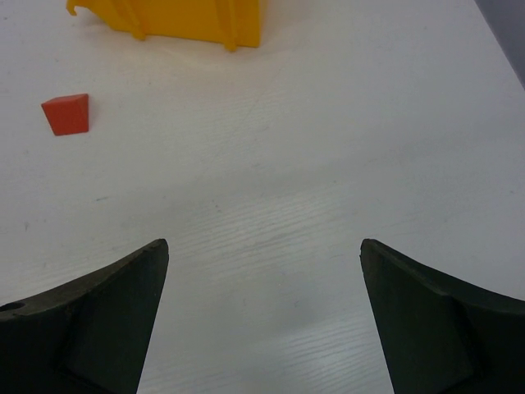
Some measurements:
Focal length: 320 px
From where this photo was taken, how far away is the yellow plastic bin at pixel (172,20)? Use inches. 11.3 inches.
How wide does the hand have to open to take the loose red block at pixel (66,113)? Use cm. 3.3 centimetres.
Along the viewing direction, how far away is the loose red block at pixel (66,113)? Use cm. 27.3 centimetres.
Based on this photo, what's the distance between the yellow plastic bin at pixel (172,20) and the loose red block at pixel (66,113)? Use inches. 4.9 inches.
